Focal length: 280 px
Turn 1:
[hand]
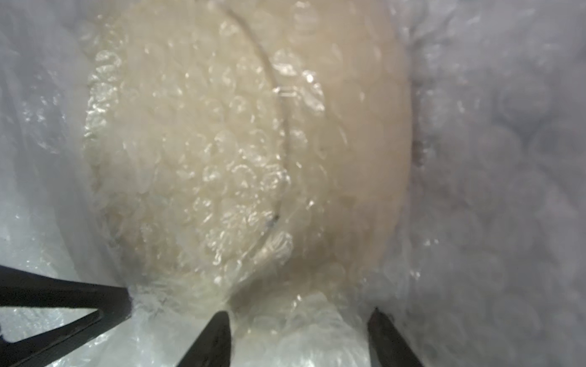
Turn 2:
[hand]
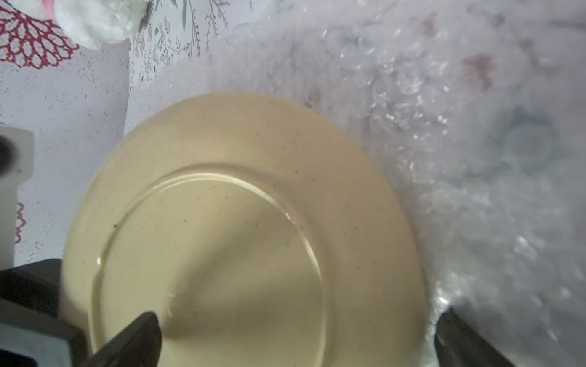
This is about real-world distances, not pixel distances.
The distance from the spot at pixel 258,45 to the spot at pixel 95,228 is 6 in.
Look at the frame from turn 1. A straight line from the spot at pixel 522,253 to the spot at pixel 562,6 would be 2 in long.
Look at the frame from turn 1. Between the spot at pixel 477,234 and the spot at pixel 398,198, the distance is 1 in.
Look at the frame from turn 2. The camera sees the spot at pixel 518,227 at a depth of 3 in.
